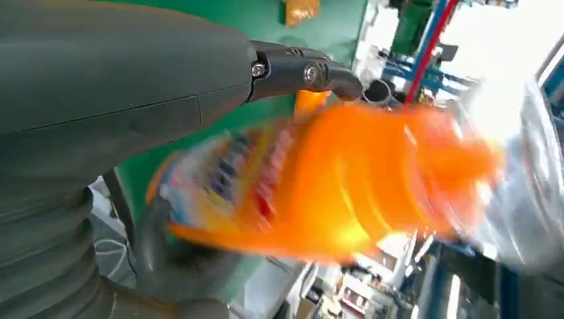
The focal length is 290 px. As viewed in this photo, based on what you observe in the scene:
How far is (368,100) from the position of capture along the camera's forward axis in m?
1.042
